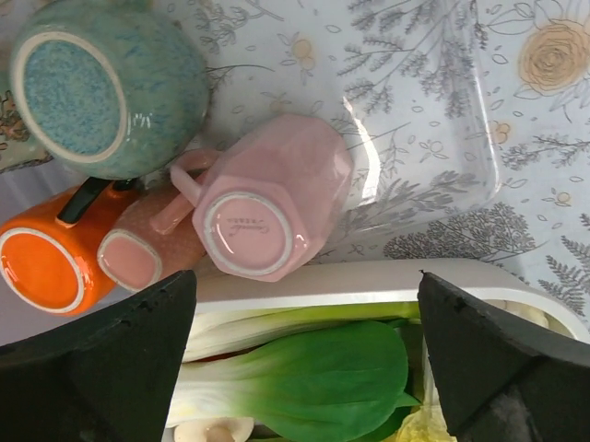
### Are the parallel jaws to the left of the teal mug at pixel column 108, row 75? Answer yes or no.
No

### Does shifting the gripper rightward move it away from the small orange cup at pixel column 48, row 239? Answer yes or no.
Yes

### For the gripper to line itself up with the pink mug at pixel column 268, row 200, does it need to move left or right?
Left

